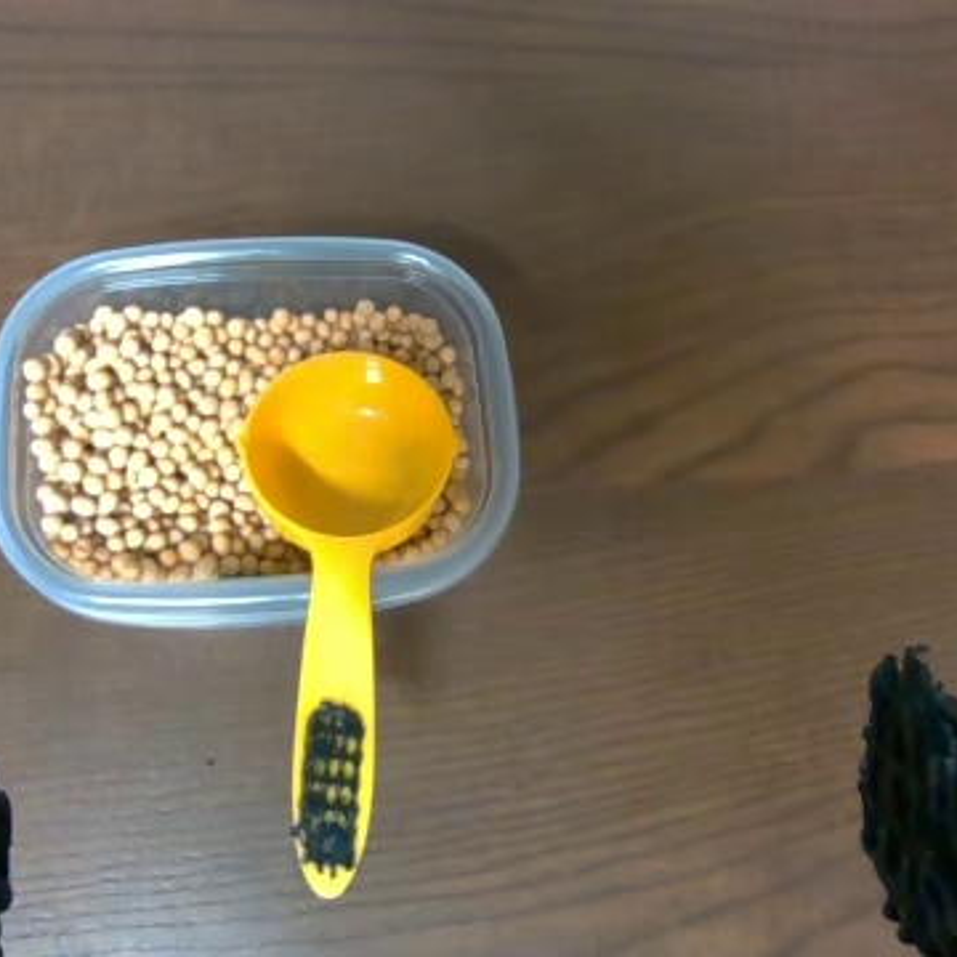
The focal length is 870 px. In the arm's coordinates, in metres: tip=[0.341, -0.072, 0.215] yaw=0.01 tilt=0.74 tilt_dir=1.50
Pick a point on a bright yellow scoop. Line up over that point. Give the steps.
Bright yellow scoop: at (346, 442)
Spot straight below the gripper: (361, 765)
Gap right in the image ≈ -0.007 m
Gap up in the image ≈ 0.098 m
Image right, in the arm's axes = (cos(yaw), sin(yaw)) = (cos(0.01), sin(0.01)) = (1.000, 0.010)
Image up, in the arm's axes = (-sin(yaw), cos(yaw)) = (-0.010, 1.000)
Move = gap right × image right + gap up × image up = -0.007 × (1.000, 0.010) + 0.098 × (-0.010, 1.000) = (-0.008, 0.098) m
Target = tip + move = (0.341, -0.072) + (-0.008, 0.098) = (0.333, 0.026) m
Length of the move = √((-0.008)² + 0.098²) = 0.098 m
Lined up to begin with (within 0.02 m)? 0.098 ≥ 0.02, so no
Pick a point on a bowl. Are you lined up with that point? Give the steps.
Bowl: at (307, 275)
Spot straight below the gripper: (361, 765)
Gap right in the image ≈ -0.021 m
Gap up in the image ≈ 0.152 m
Image right, in the arm's axes = (cos(yaw), sin(yaw)) = (cos(0.01), sin(0.01)) = (1.000, 0.010)
Image up, in the arm's axes = (-sin(yaw), cos(yaw)) = (-0.010, 1.000)
Move = gap right × image right + gap up × image up = -0.021 × (1.000, 0.010) + 0.152 × (-0.010, 1.000) = (-0.023, 0.152) m
Target = tip + move = (0.341, -0.072) + (-0.023, 0.152) = (0.318, 0.080) m
Length of the move = √((-0.023)² + 0.152²) = 0.154 m
Lined up (within 0.02 m)? 0.154 ≥ 0.02, so no
